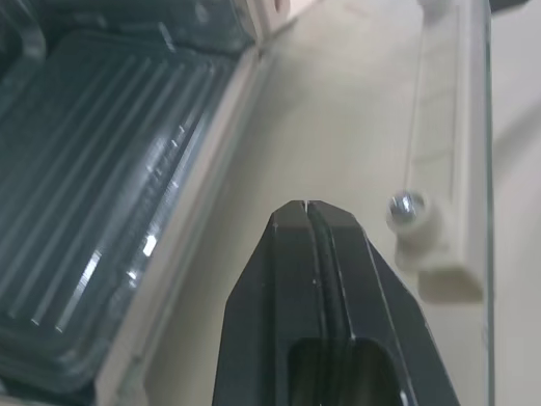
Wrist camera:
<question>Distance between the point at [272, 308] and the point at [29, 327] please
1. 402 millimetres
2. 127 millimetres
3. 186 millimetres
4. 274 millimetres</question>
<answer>3.</answer>
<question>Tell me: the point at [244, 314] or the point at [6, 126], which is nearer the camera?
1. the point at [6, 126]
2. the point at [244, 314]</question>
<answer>2.</answer>
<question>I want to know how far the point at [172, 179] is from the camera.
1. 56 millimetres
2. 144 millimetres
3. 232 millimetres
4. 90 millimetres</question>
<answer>3.</answer>
